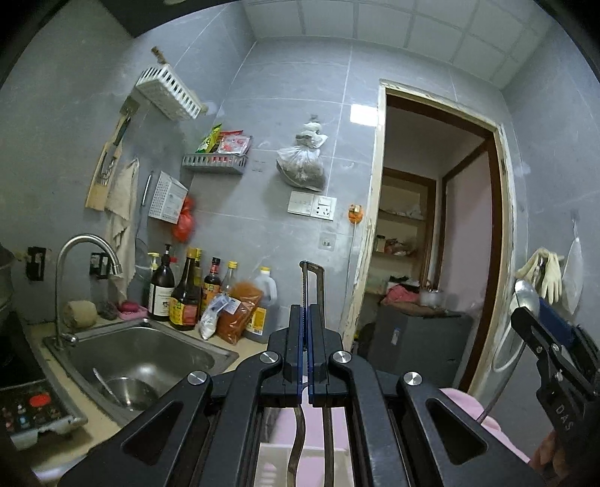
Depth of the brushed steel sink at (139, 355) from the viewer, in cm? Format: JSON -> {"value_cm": 52}
